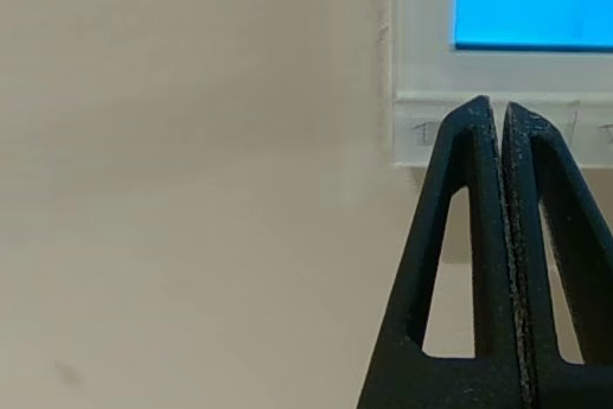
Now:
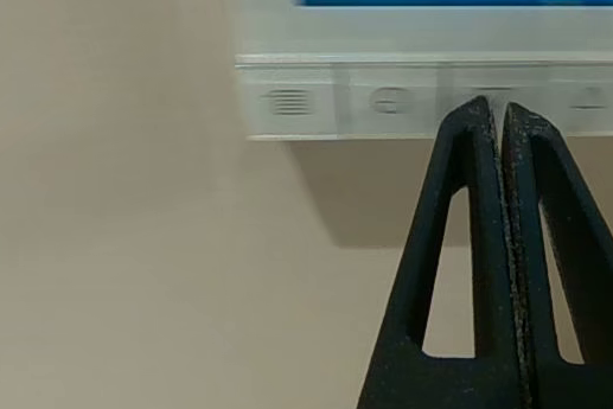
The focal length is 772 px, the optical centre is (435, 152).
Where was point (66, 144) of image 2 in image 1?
[212, 163]
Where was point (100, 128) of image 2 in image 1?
[244, 150]
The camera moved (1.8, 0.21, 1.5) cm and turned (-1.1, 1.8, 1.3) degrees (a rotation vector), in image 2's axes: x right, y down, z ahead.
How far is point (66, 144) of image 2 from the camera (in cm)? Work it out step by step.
Match in image 1: (212, 163)
Lens distortion: small
With the camera's turn undone = (212, 163) rotated by (1.1, -1.8, -1.3) degrees = (186, 154)
Disparity in x = 186 - 66 = 120 px
Pixels from centre = 186 - 435 = -249 px
Depth = (focal length * move right - pixels from centre * move ahead) / disparity = (772 * 1.8 - (-249) * 1.5) / 120 = (1389.6 - (-373.5)) / 120 = 1763.1 / 120 = 14.7 cm
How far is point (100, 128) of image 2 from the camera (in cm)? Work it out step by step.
Match in image 1: (244, 150)
Lens distortion: small
With the camera's turn undone = (244, 150) rotated by (1.1, -1.8, -1.3) degrees = (218, 140)
Disparity in x = 218 - 100 = 118 px
Pixels from centre = 218 - 435 = -217 px
Depth = (focal length * move right - pixels from centre * move ahead) / disparity = (772 * 1.8 - (-217) * 1.5) / 118 = (1389.6 - (-325.5)) / 118 = 1715.1 / 118 = 14.5 cm
